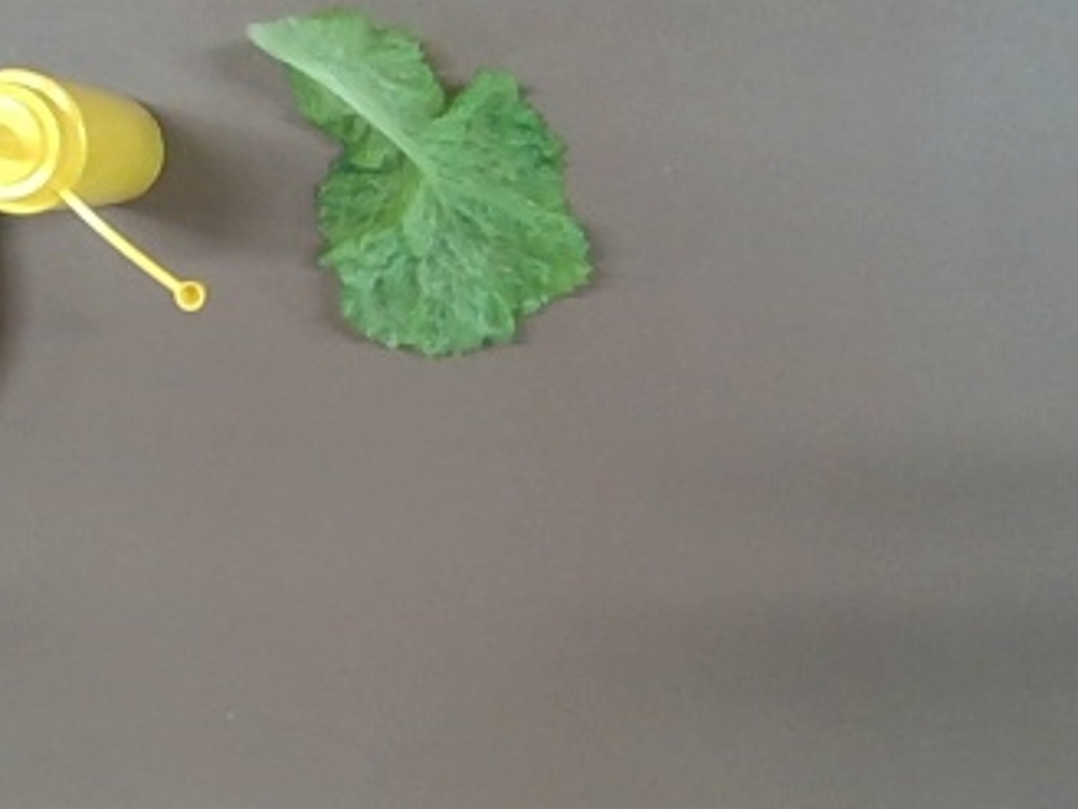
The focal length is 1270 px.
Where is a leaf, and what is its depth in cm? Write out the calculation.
Position in the image: (450, 234)
Edge pixels: (386, 28), (487, 347)
Span in the image = √((487 - 386)² + (347 - 28)²) = 335 px
Real span ≈ 14.3 cm
Distance = focal length × real span / span in the image = 1270 × 14.3 / 335 = 54.2 cm
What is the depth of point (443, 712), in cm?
61.1
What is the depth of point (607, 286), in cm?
56.7
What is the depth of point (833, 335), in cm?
56.9
